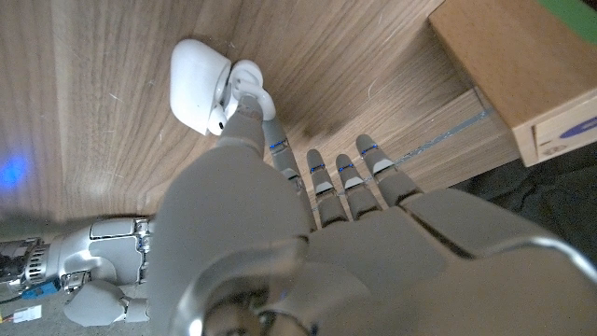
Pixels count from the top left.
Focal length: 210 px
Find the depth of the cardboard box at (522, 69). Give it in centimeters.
10.0
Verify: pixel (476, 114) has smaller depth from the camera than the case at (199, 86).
Nope.
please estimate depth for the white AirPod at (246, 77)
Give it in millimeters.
134
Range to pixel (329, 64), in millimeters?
157
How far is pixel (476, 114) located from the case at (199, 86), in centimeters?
30.5
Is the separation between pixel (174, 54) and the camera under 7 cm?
Nope.
